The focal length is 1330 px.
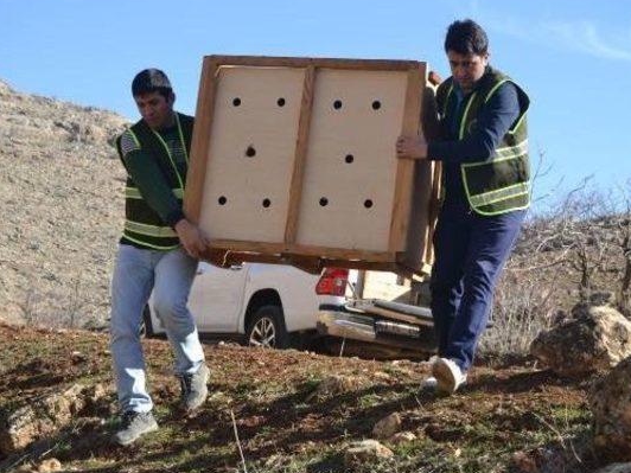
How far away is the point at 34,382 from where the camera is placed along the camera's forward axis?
9082mm

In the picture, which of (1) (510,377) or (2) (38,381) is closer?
(1) (510,377)

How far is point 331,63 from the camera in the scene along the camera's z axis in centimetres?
681

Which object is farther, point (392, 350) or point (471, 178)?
point (392, 350)

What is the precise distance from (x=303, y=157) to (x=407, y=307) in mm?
5249

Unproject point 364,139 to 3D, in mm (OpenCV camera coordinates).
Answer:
(248, -490, 6714)

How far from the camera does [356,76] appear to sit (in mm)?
6788

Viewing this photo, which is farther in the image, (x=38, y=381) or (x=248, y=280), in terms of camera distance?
(x=248, y=280)

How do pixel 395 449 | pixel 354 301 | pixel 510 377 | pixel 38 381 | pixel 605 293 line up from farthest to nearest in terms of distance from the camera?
pixel 605 293 > pixel 354 301 > pixel 38 381 > pixel 510 377 > pixel 395 449

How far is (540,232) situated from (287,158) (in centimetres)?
893

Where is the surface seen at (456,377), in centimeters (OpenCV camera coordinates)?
(68, 69, 649)

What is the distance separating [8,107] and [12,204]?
13.3 m

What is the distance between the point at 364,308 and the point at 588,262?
15.7ft

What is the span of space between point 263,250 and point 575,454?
1.99m

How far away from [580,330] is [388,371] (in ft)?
4.25

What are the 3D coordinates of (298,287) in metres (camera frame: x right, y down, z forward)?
(-0.16, 0.47, 12.20)

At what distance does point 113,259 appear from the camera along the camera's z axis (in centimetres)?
3295

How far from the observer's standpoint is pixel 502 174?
21.7 ft

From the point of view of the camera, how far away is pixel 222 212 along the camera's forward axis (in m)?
6.93

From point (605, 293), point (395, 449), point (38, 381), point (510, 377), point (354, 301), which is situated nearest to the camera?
point (395, 449)

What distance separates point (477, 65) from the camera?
257 inches

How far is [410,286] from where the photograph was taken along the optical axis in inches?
479

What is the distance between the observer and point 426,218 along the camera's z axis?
23.0ft
